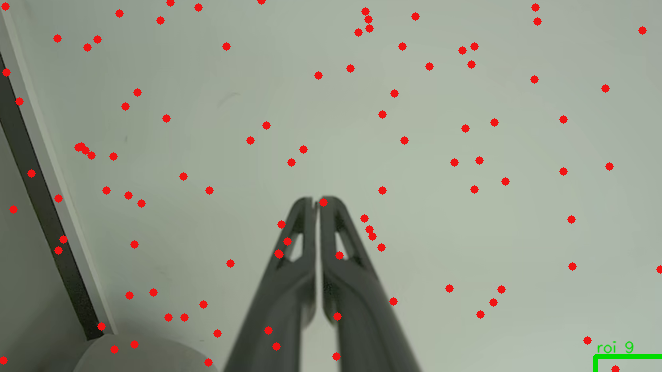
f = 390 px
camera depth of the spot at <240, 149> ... 62 centimeters.
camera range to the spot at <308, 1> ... 52 centimeters.
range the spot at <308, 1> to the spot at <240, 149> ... 25 centimeters.
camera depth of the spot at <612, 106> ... 60 centimeters.
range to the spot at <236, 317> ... 81 centimeters.
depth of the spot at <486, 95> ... 59 centimeters.
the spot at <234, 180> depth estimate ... 65 centimeters.
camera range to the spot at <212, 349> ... 86 centimeters.
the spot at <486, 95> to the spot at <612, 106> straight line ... 19 centimeters.
